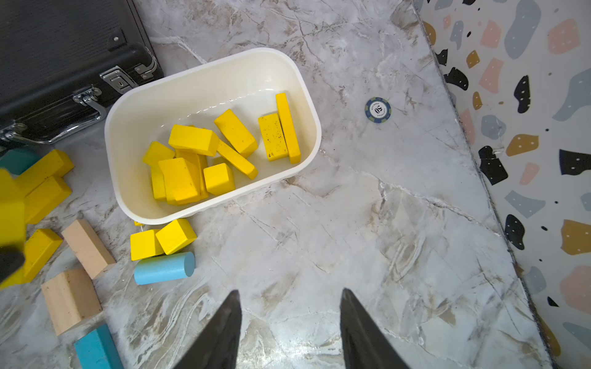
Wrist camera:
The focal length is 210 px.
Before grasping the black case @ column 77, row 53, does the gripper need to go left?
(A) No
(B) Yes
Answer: B
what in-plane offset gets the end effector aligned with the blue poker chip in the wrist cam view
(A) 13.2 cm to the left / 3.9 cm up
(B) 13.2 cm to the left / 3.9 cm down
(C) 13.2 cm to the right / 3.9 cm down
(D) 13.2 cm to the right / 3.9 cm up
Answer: D
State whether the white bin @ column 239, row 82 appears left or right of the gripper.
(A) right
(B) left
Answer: B
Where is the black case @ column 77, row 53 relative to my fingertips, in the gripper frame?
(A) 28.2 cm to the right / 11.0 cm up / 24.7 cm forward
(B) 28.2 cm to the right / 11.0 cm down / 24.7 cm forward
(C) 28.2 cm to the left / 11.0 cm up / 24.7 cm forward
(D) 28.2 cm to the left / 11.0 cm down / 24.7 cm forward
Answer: C
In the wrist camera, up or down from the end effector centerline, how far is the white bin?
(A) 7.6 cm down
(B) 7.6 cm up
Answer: B
